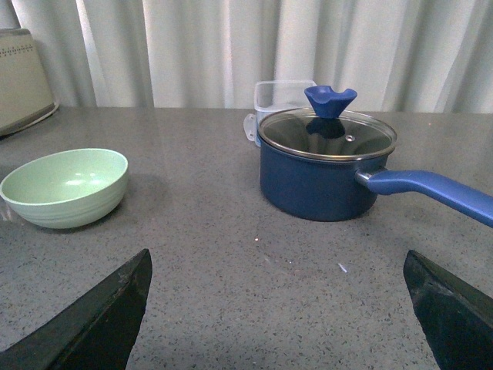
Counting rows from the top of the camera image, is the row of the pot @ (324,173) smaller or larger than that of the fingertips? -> The row number is smaller for the pot @ (324,173).
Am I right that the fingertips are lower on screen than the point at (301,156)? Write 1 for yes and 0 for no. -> 1.
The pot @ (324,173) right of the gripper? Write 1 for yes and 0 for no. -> 1
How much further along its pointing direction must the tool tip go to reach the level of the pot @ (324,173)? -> Around 220 millimetres forward.
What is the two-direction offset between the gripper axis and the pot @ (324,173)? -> It's 75 millimetres right and 82 millimetres down.
